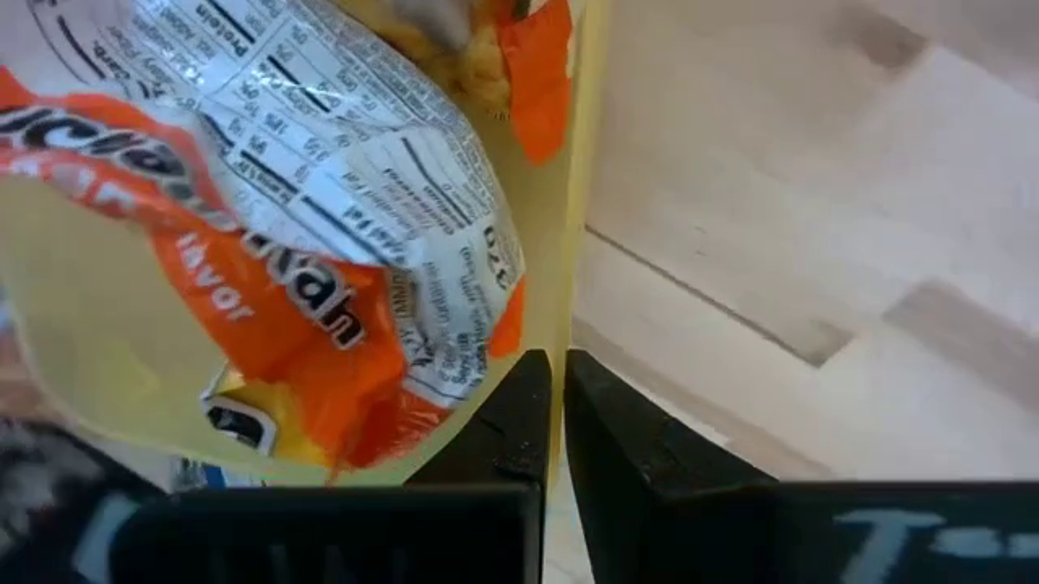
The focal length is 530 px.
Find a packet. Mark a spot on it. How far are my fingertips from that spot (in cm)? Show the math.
Where the fingertips would meet: pixel (568, 382), depth ~ 10.9 cm
Packet: pixel (221, 119), depth ~ 10.1 cm
Ahead = object depth - fingertip depth = 10.1 - 10.9 = -0.8 cm
Right of the fingertips ~ -6.8 cm
Down from the fingertips ~ -5.2 cm
Distance = sqrt(ahead**2 + right**2 + down**2) = sqrt((-0.8)**2 + (-6.8)**2 + (-5.2)**2) = 8.6 cm
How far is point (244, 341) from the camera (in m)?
0.113
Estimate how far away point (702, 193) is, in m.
0.158
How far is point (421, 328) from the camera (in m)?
0.113
